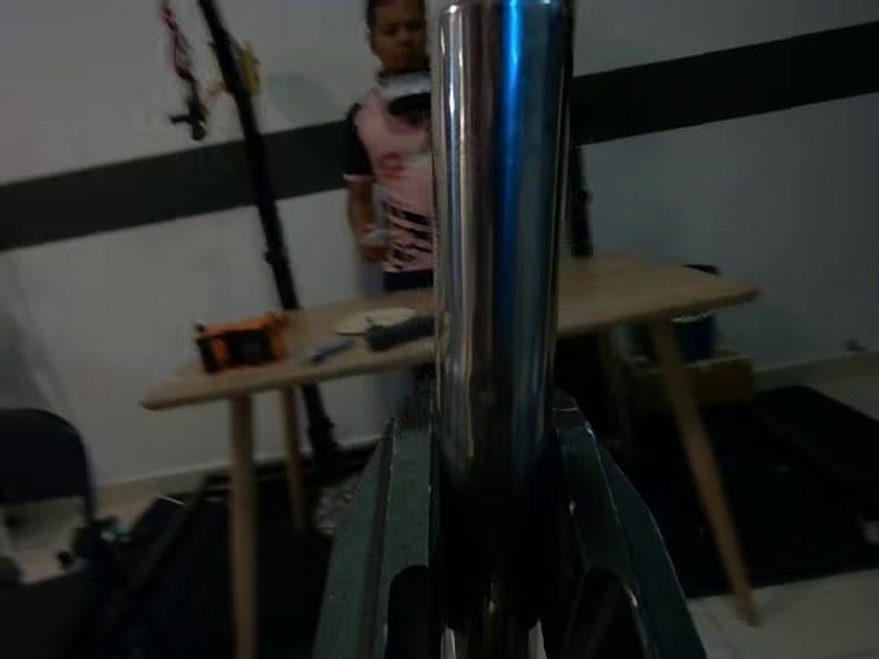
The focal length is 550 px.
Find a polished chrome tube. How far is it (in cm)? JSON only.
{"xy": [481, 397], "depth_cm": 7.0}
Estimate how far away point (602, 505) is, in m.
0.069
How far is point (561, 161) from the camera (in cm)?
6.7
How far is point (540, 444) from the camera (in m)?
0.074
